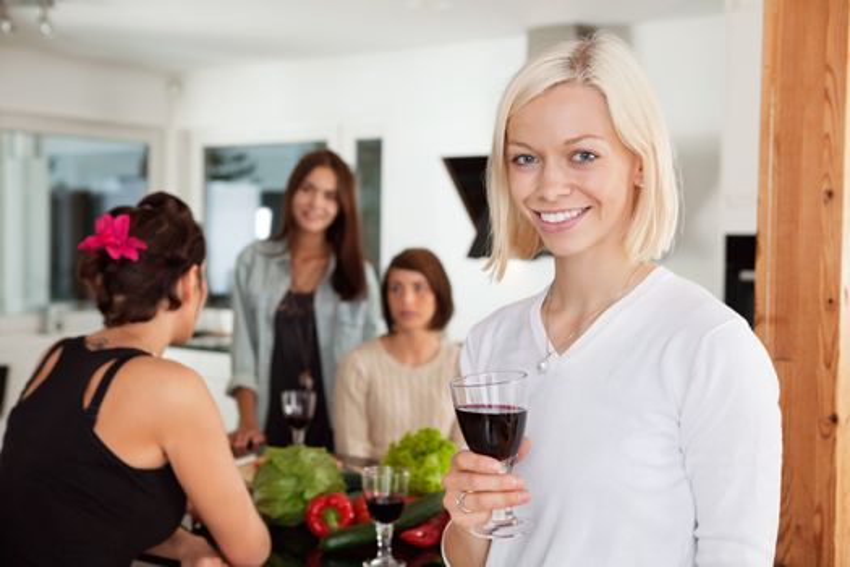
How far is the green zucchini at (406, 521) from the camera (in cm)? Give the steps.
Edges: (323, 550), (441, 501)
Real size ≈ 26.7 cm
Apparent size = √((441 − 323)² + (550 − 501)²) = 128 px
Focal length ≈ 1020 px
Distance from the camera = focal length × real size / apparent size = 1020 × 26.7 / 128 = 212.8 cm
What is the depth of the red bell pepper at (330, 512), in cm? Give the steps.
Edges: (305, 515), (355, 515)
Real size ≈ 10.9 cm
Apparent size = 355 − 305 = 50 px
Distance from the camera = focal length × real size / apparent size = 1020 × 10.9 / 50 = 222.4 cm
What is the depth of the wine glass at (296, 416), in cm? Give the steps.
Edges: (299, 389), (296, 444)
Real size ≈ 15.2 cm
Apparent size = √((299 − 296)² + (444 − 389)²) = 55 px
Distance from the camera = focal length × real size / apparent size = 1020 × 15.2 / 55 = 281.9 cm
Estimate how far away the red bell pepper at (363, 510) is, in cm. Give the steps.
Edges: (358, 495), (364, 523)
Real size ≈ 6.4 cm
Apparent size = √((364 − 358)² + (523 − 495)²) = 29 px
Distance from the camera = focal length × real size / apparent size = 1020 × 6.4 / 29 = 225.1 cm
